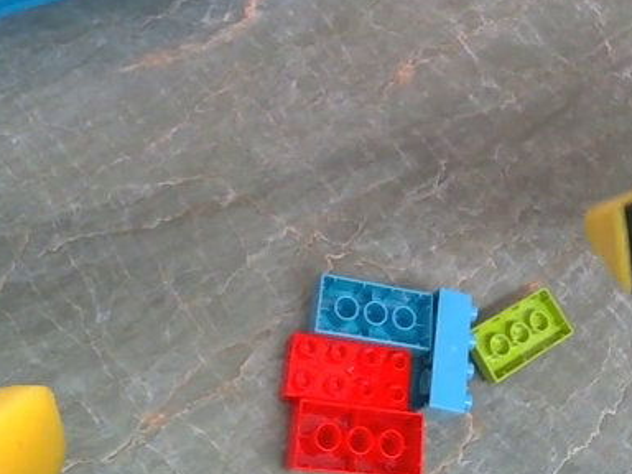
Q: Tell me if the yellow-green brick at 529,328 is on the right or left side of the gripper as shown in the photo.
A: right
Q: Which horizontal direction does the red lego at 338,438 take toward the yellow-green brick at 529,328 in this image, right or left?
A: right
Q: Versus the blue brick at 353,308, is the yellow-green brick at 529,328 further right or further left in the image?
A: right
